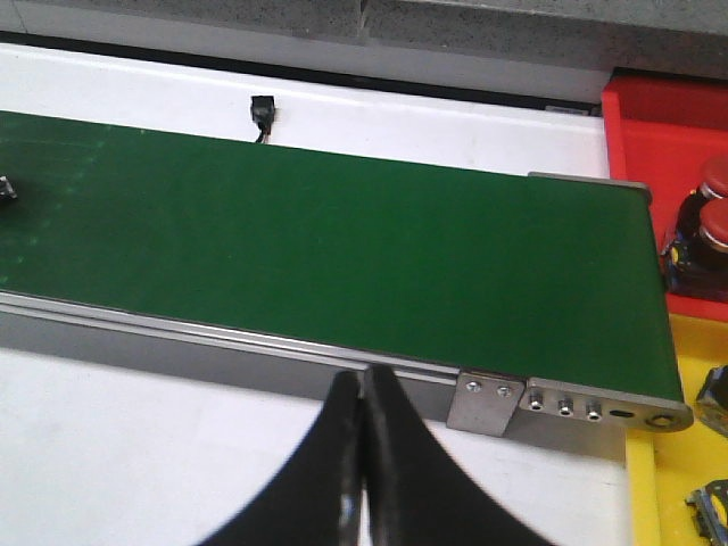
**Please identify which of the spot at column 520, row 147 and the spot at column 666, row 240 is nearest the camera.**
spot at column 666, row 240

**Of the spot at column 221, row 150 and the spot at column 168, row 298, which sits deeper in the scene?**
spot at column 221, row 150

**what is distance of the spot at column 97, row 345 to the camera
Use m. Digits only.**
0.34

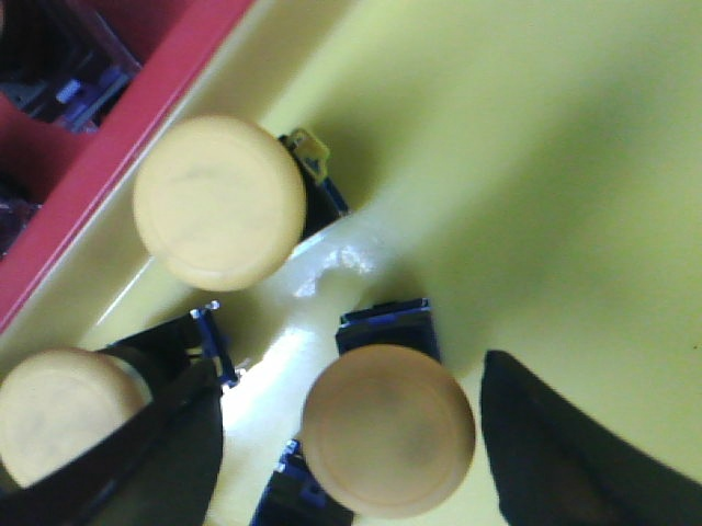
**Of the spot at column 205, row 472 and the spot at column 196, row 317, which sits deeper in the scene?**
spot at column 196, row 317

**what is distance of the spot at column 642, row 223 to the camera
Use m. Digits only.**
0.18

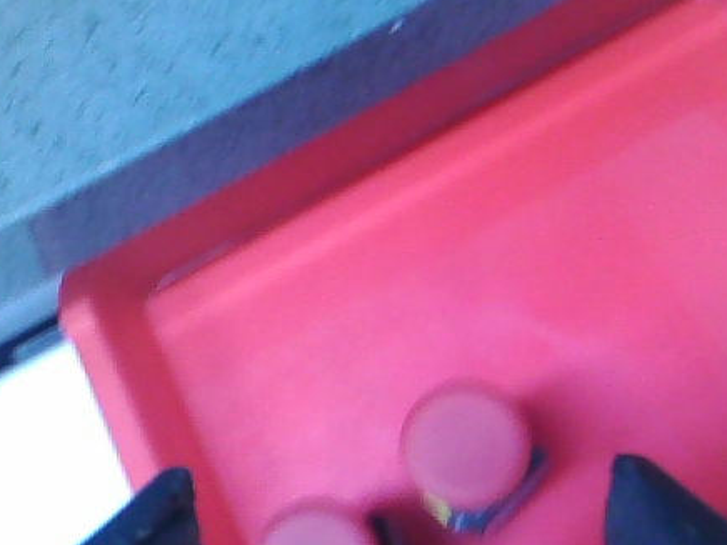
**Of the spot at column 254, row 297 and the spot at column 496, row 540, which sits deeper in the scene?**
spot at column 254, row 297

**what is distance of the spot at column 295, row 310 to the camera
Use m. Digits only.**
0.35

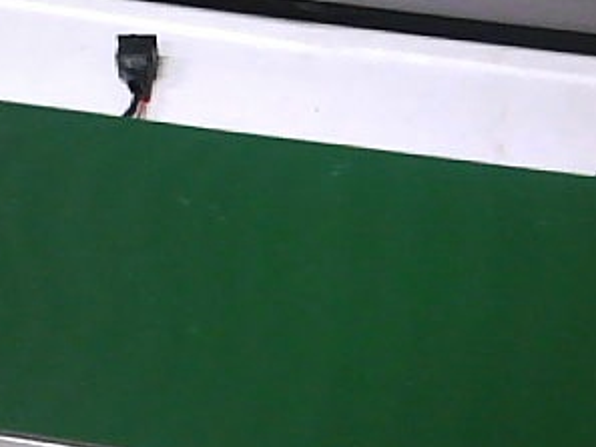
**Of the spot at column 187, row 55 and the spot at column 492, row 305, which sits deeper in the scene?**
spot at column 187, row 55

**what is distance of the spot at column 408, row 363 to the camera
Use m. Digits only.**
0.32

